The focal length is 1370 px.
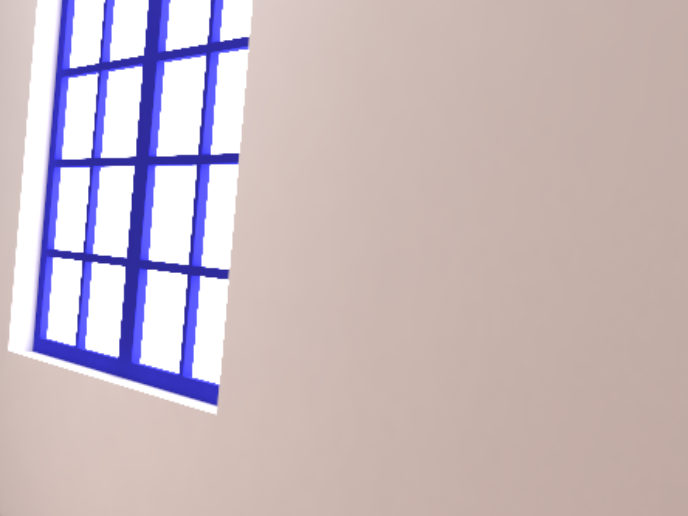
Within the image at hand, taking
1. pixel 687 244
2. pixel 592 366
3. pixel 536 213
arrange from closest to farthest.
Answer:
pixel 687 244 → pixel 592 366 → pixel 536 213

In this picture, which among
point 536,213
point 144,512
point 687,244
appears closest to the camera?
point 687,244

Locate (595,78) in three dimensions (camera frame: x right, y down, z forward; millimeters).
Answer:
(474, -338, 2574)

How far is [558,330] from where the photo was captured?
261 cm

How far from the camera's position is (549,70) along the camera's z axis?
269cm

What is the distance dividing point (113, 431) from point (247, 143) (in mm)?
1145

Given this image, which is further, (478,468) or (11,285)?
(11,285)

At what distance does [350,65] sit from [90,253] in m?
1.88

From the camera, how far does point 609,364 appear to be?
248 cm

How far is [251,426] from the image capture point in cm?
359

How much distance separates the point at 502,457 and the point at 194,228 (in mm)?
1719

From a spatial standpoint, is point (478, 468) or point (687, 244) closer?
point (687, 244)

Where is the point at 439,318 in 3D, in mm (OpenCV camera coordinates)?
(204, 130, 2933)

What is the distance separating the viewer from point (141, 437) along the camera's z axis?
4159 mm

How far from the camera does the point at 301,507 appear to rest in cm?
335

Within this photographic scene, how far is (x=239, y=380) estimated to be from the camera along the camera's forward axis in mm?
3666

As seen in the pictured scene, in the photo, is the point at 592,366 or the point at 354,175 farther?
the point at 354,175

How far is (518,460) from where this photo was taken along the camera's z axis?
2678mm

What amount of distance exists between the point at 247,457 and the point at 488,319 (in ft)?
3.46

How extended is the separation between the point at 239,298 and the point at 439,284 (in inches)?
35.5

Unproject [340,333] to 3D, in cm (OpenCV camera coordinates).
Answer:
(-1, 18, 326)

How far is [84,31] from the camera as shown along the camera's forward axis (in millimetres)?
5314

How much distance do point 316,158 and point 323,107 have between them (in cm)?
13
